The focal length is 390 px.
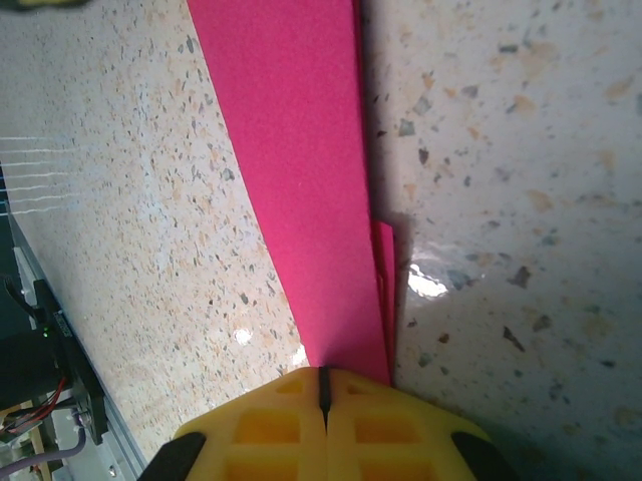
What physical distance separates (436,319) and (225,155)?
0.072 metres

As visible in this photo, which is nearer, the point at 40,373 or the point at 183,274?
the point at 183,274

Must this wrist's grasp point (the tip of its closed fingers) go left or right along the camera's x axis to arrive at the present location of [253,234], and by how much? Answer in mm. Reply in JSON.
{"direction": "left", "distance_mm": 20}

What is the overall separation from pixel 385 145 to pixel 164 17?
9.2 centimetres

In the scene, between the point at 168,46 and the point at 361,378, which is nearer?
the point at 361,378

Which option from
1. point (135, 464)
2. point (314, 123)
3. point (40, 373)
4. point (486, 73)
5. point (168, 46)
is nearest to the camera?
point (486, 73)

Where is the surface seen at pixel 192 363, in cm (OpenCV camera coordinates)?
(-5.4, 4.9, 16.1)

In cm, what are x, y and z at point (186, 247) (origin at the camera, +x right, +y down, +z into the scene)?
(-4.9, 0.1, 14.1)

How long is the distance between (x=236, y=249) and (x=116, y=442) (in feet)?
0.978

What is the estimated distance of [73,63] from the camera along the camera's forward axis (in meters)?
0.194

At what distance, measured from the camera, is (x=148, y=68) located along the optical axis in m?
0.133

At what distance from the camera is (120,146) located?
169mm

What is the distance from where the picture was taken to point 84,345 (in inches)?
13.35

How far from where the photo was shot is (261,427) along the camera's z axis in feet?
0.228

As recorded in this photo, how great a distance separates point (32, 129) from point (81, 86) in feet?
0.537

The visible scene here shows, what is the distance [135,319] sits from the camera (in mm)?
207

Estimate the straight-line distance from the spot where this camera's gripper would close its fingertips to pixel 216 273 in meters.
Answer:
0.056

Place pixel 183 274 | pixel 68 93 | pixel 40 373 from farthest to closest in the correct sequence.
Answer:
pixel 40 373 → pixel 68 93 → pixel 183 274

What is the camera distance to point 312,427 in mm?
63

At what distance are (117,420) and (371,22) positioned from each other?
13.21 inches

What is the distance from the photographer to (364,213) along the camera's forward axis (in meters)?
0.073

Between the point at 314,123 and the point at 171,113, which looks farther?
the point at 171,113

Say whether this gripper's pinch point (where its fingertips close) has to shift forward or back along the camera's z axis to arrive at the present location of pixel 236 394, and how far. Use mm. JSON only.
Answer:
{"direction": "forward", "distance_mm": 44}

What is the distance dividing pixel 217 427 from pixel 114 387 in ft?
0.883

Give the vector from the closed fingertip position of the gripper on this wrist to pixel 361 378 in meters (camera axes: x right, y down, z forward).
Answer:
(0.007, -0.007, -0.011)

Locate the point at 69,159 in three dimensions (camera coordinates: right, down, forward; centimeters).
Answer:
(-15.6, -5.2, 24.0)

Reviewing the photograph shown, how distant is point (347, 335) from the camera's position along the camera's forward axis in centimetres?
8.4
